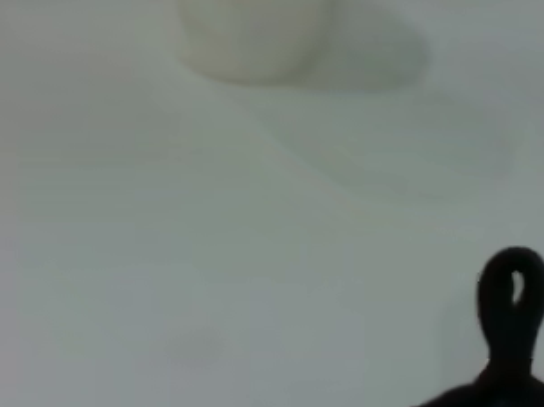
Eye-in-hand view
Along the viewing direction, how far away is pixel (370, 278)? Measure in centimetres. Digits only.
29.3
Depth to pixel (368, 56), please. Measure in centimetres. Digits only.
38.0
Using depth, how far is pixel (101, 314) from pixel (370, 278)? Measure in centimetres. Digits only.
7.4
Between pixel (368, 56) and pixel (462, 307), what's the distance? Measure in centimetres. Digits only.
12.1
